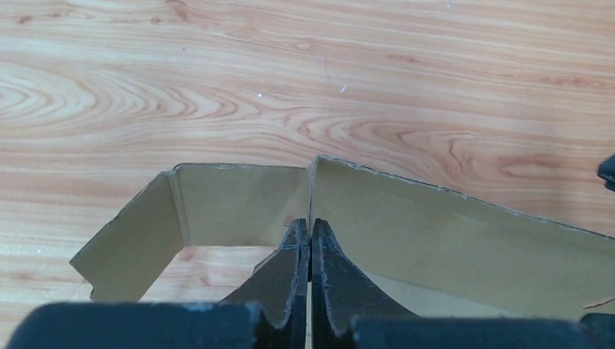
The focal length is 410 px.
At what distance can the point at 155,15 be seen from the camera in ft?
1.05

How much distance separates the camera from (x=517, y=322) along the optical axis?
0.106 feet

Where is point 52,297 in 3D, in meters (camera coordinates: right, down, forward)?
(-0.162, 0.078, 0.256)

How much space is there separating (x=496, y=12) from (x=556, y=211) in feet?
0.58

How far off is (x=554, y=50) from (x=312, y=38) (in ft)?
0.68

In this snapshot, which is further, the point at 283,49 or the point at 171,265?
the point at 283,49

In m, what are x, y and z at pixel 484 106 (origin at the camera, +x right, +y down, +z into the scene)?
(0.141, -0.054, 0.322)

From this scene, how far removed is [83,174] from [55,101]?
0.06m

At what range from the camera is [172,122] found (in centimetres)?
29.6

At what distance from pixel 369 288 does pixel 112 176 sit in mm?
246

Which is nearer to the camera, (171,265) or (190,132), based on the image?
(171,265)

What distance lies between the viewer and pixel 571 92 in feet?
1.09

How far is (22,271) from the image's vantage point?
259 millimetres

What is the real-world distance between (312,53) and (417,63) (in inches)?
3.36

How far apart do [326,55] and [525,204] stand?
7.49 inches

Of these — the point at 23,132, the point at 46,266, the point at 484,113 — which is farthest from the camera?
the point at 484,113

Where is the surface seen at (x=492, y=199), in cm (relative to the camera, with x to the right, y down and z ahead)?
(13.9, 1.9, 30.0)

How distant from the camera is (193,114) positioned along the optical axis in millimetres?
299

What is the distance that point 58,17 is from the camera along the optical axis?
311mm

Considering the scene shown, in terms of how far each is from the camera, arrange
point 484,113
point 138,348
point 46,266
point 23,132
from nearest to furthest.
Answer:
point 138,348
point 46,266
point 23,132
point 484,113

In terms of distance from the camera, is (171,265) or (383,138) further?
(383,138)

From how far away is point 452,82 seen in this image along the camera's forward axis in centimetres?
32.5

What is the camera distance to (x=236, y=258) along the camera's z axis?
0.895ft
